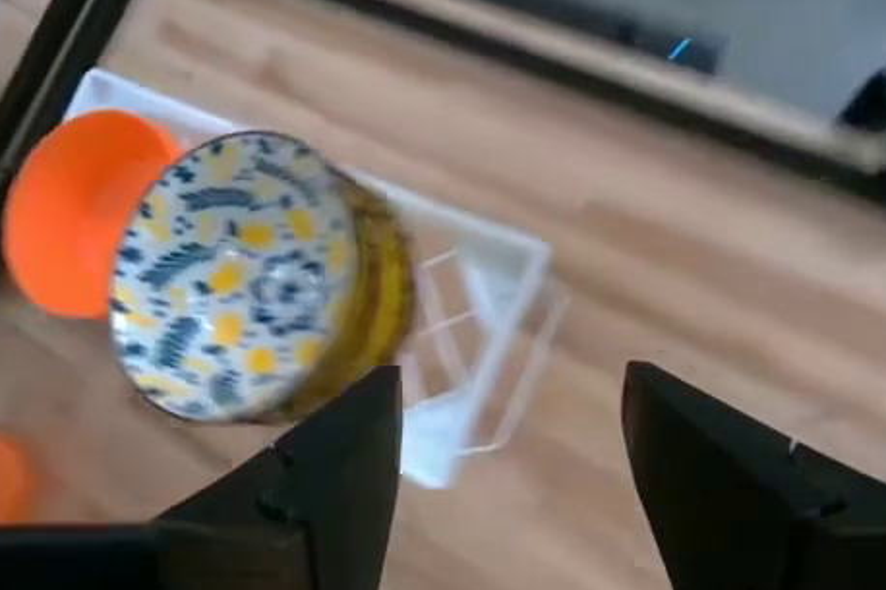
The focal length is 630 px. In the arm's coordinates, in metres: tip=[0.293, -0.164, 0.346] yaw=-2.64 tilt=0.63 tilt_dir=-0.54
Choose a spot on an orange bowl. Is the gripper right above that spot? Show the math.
Orange bowl: at (74, 204)
Spot straight below the gripper: (656, 393)
Offset right in the image ≈ -0.321 m
Offset up in the image ≈ 0.111 m
Image right, in the arm's axes = (cos(yaw), sin(yaw)) = (cos(-2.64), sin(-2.64)) = (-0.877, -0.481)
Image up, in the arm's axes = (-sin(yaw), cos(yaw)) = (0.481, -0.877)
Move = offset right · image right + offset up · image up = -0.321 · (-0.877, -0.481) + 0.111 · (0.481, -0.877) = (0.335, 0.057) m
Goal = tip + move = (0.293, -0.164) + (0.335, 0.057) = (0.628, -0.107) m
Length of the move = √(0.335² + 0.057²) = 0.340 m
Lined up (within 0.02 m)? 0.340 ≥ 0.02, so no
